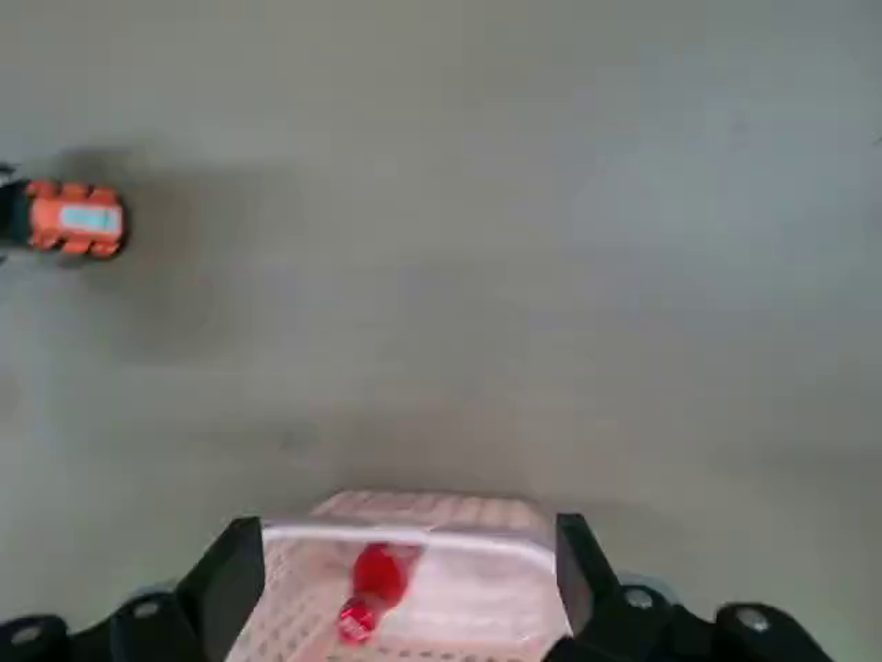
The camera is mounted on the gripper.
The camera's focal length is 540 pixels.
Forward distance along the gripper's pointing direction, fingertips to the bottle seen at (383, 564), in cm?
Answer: 30
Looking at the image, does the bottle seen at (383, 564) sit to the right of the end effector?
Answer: no
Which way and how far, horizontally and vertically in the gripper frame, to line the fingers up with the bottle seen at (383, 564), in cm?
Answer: 5 left, 19 down
